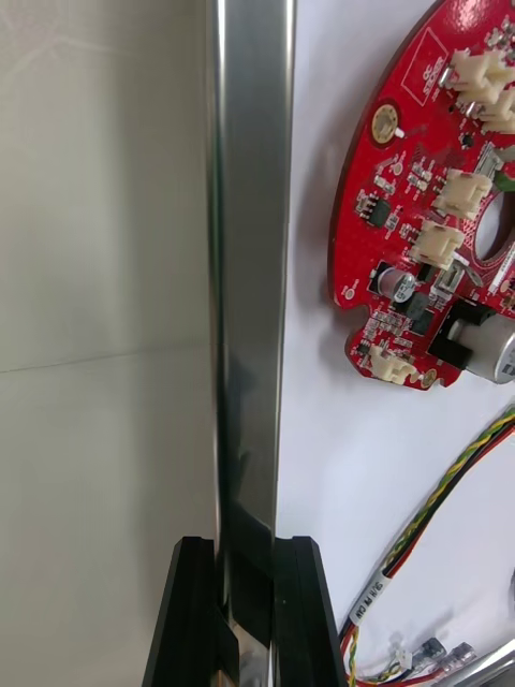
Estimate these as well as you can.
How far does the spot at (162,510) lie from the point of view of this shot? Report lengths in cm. 14.4 centimeters
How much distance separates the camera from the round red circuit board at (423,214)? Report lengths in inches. 4.8 inches
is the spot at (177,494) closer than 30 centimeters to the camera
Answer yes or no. Yes
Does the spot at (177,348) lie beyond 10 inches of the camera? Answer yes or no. No
